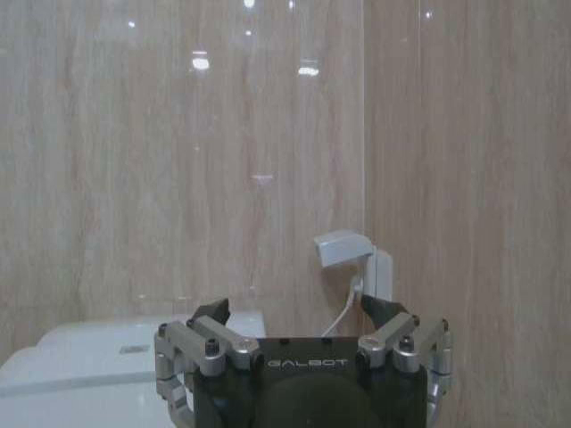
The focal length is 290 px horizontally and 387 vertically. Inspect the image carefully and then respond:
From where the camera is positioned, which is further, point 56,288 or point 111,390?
point 56,288

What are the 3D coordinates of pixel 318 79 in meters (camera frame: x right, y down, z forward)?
(0.076, -0.264, 0.729)

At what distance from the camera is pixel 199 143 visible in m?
0.688

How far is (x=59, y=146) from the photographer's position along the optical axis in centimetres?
65.0

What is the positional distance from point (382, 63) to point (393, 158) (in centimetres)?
20.3

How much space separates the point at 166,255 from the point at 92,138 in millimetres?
264

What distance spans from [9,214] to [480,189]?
3.045 feet

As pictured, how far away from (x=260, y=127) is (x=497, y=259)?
0.519 meters

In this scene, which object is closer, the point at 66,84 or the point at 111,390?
the point at 111,390

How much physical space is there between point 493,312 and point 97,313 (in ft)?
2.515

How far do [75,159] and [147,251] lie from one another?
228mm

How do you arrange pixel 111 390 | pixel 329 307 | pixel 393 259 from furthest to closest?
pixel 329 307 > pixel 393 259 > pixel 111 390

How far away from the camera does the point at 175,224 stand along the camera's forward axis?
0.674 metres

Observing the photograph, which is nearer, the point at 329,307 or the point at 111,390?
the point at 111,390

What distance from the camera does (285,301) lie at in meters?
0.692

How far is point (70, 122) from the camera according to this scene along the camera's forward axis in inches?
25.80

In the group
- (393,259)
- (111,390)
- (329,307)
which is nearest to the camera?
(111,390)

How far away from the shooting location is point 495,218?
1.329 ft

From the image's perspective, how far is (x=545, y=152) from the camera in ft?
1.084

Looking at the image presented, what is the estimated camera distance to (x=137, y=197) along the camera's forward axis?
66.7cm

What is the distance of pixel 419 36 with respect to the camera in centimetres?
57.2

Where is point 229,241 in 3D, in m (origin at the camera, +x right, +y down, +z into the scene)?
(-0.139, 0.040, 0.686)

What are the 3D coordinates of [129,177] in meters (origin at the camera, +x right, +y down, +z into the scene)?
(-0.368, -0.071, 0.667)
